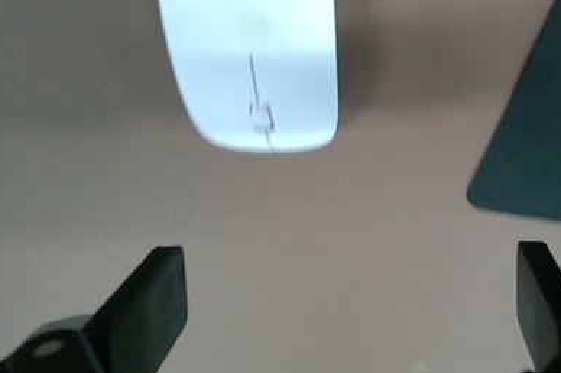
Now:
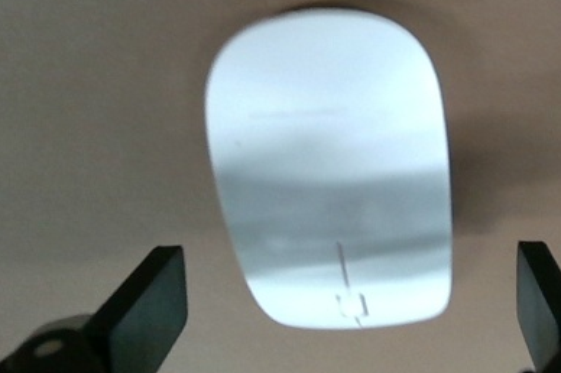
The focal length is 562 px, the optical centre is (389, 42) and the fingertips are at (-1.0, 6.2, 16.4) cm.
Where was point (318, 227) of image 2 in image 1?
[235, 41]
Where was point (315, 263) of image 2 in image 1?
[234, 76]
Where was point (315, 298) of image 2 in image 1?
[234, 112]
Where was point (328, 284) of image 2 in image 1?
[244, 96]
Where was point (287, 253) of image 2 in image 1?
[211, 64]
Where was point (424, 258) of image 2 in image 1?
[316, 80]
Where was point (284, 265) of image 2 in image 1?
[209, 76]
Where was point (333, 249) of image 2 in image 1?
[246, 63]
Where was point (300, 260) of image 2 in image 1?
[221, 73]
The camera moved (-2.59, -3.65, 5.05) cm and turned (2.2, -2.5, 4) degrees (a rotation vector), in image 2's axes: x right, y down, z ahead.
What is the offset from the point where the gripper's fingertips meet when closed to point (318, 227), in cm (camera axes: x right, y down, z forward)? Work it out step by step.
Same point in image 1: (235, 41)
Lens distortion: small
Corrected for the turn = (235, 41) rotated by (-2.2, 2.5, -4) degrees = (262, 72)
Parallax in y = 72 - 227 = -155 px
Pixels from centre = 72 - 42 = 30 px
Depth = (focal length × move down - pixels from centre × move ahead) / parallax = (562 × (-3.65) - 30 × 5.05) / (-155) = (-2051.3 - 151.5) / (-155) = -2202.8 / (-155) = 14.2 cm
Right of the camera = (x - centre x) × depth / focal length = (318 - 389) × 14.2 / 562 = -1.8 cm
Down from the camera = (y - centre y) × depth / focal length = (227 - 42) × 14.2 / 562 = 4.7 cm
From the fingertips = (right, down, depth) - fingertips = (-1.8, 4.7, 14.2) - (-1.0, 6.2, 16.4) = (-0.8, -1.5, -2.2) cm
Between the fingers? maybe
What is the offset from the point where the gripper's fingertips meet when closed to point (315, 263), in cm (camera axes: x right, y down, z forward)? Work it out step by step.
Same point in image 1: (234, 76)
Lens distortion: small
Corrected for the turn = (234, 76) rotated by (-2.2, 2.5, -4) degrees = (263, 107)
Parallax in y = 107 - 263 = -156 px
Pixels from centre = 107 - 42 = 65 px
Depth = (focal length × move down - pixels from centre × move ahead) / parallax = (562 × (-3.65) - 65 × 5.05) / (-156) = (-2051.3 - 328.25) / (-156) = -2379.55 / (-156) = 15.3 cm
Right of the camera = (x - centre x) × depth / focal length = (315 - 389) × 15.3 / 562 = -2.0 cm
Down from the camera = (y - centre y) × depth / focal length = (263 - 42) × 15.3 / 562 = 6.0 cm
From the fingertips = (right, down, depth) - fingertips = (-2.0, 6.0, 15.3) - (-1.0, 6.2, 16.4) = (-1.0, -0.2, -1.1) cm
Between the fingers? yes
